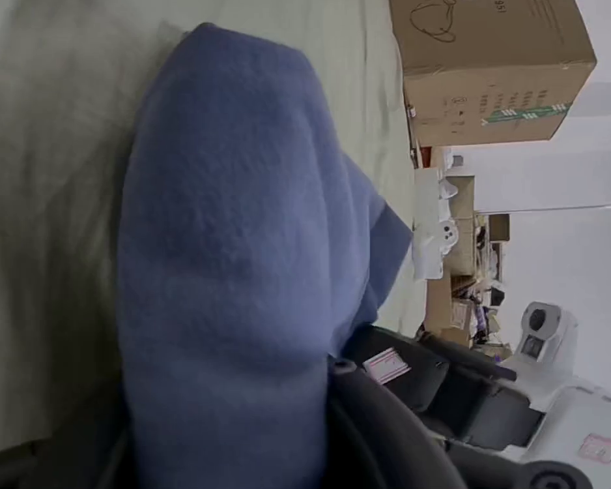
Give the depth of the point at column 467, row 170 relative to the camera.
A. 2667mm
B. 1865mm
A.
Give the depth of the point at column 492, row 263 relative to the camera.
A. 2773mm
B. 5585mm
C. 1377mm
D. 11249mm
A.
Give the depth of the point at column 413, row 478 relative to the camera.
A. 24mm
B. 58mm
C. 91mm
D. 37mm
B.
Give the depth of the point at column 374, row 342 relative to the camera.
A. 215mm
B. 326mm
A.
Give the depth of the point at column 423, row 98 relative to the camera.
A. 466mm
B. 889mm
B.
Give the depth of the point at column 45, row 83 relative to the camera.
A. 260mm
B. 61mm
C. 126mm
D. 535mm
B.
